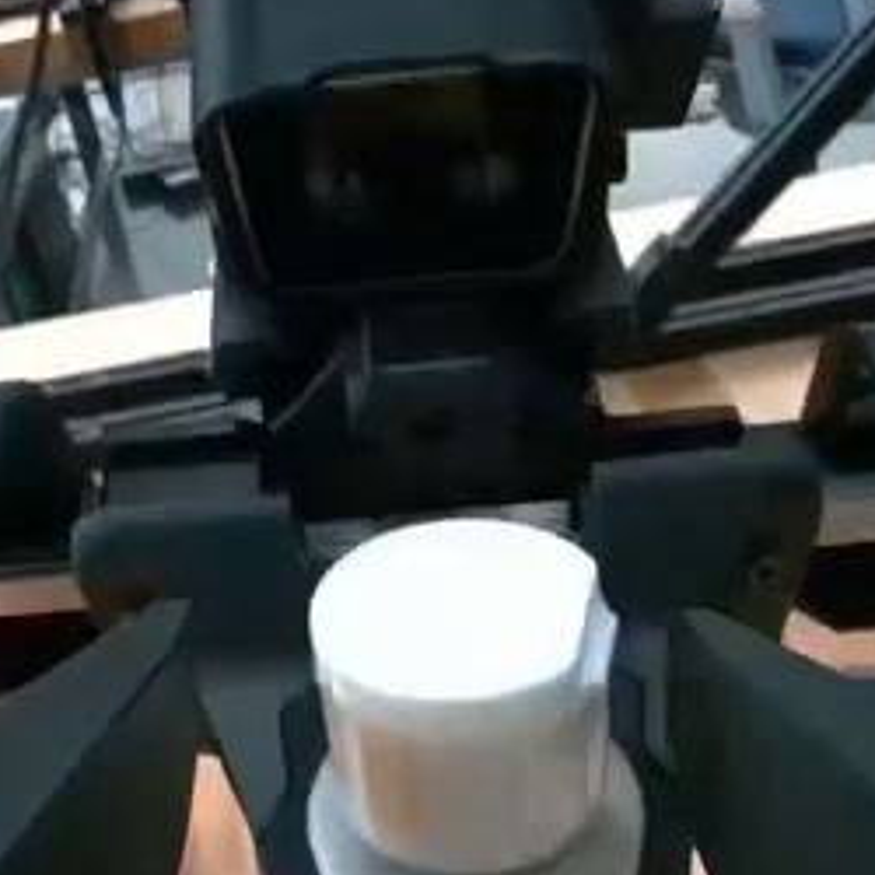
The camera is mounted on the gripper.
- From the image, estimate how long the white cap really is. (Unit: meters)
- 0.033 m.
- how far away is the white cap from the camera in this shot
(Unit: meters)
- 0.100 m.
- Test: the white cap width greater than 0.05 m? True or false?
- False.
